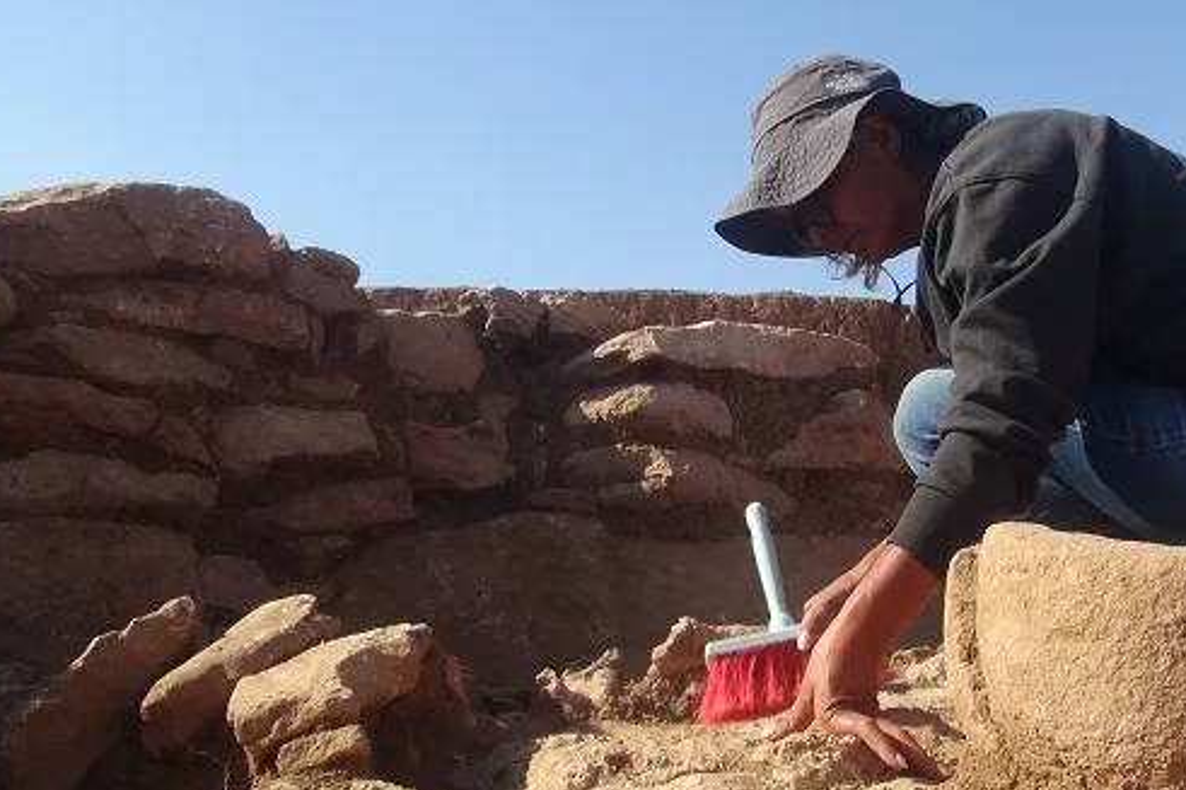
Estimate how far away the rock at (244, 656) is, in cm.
254.5
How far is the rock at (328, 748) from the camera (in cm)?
225.8
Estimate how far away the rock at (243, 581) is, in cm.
359.0
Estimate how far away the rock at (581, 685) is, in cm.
285.2
